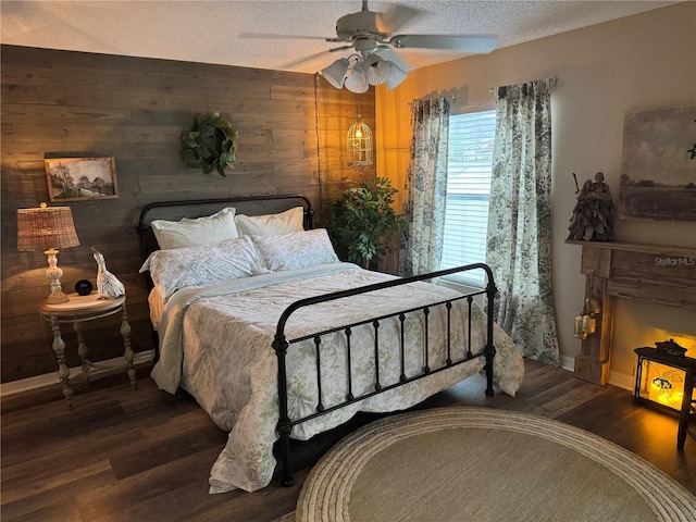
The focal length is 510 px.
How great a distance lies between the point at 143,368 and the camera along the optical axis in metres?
4.01

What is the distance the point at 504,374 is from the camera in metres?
3.36

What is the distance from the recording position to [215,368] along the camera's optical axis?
2.96 metres

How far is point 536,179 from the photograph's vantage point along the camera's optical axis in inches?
148

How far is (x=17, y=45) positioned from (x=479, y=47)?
9.93 ft

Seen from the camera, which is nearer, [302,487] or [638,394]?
[302,487]

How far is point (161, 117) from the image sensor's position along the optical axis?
403 centimetres

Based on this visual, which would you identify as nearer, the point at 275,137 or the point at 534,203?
the point at 534,203

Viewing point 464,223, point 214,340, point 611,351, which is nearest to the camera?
point 214,340

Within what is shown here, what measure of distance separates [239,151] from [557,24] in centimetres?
265

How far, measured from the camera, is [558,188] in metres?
3.73

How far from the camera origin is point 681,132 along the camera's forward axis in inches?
118

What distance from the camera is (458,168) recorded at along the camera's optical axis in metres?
4.53

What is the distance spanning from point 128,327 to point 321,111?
8.71 feet

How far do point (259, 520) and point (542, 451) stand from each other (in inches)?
59.4

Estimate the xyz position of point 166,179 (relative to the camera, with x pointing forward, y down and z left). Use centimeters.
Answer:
(411, -66, 147)

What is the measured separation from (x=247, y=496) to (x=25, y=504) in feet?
3.48

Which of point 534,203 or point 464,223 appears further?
point 464,223

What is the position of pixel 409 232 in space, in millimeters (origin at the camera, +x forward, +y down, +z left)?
(4949, -282, -602)

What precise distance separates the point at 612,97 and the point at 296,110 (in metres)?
2.65

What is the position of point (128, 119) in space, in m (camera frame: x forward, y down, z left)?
(3.88, -1.09, 1.68)

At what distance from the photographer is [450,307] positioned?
3.12 metres

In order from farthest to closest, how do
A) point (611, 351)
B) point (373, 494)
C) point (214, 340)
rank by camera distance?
point (611, 351)
point (214, 340)
point (373, 494)
